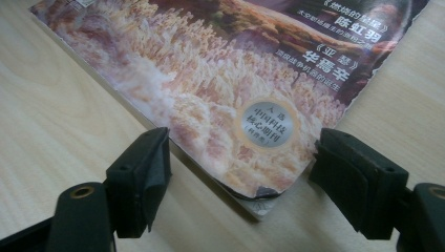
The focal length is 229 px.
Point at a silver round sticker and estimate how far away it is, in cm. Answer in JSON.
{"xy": [268, 125], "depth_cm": 11.6}
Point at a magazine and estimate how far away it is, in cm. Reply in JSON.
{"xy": [247, 142], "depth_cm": 11.6}
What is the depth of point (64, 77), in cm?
16.8
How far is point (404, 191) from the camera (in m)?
0.066
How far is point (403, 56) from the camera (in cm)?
15.2
